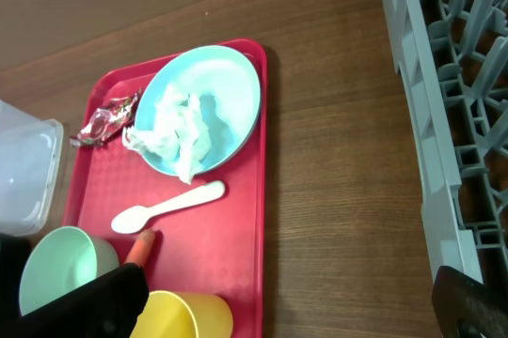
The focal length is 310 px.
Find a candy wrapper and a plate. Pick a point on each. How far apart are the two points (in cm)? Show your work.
Candy wrapper: pixel (113, 116), depth ≈ 44.5 cm
Plate: pixel (211, 71), depth ≈ 42.1 cm
Offset in the image plane ≈ 16.1 cm
Depth offset = 44.5 - 42.1 = 2.4 cm
Total distance = sqrt(offset in the image plane^2 + depth offset^2) = sqrt(16.1^2 + 2.4^2) = 16.3 cm
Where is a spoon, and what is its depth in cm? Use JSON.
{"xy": [130, 221], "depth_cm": 38.1}
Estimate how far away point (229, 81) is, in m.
0.406
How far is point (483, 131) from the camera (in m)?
0.281
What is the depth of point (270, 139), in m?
0.368
